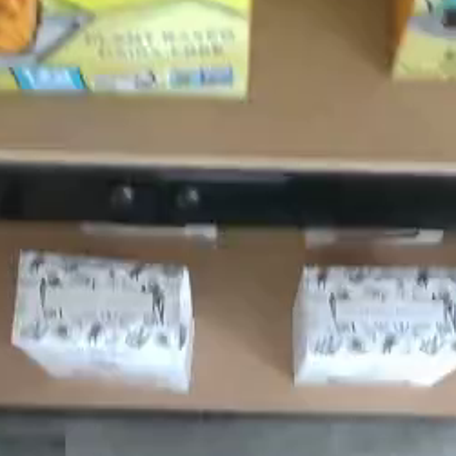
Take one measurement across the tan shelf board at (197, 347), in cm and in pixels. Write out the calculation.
True size ≈ 14.7 cm
Edges: (196, 409), (199, 244)
Size in the image = √((199 − 196)² + (409 − 244)²) = 165 px
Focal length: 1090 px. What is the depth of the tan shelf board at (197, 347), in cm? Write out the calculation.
Distance from the camera = focal length × true size / size in the image = 1090 × 14.7 / 165 = 97.1 cm
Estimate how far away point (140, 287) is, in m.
0.78
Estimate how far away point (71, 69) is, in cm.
30.2
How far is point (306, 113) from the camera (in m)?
0.32
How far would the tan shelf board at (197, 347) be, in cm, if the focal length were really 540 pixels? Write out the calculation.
Distance from the camera = focal length × true size / size in the image = 540 × 14.7 / 165 = 48.1 cm
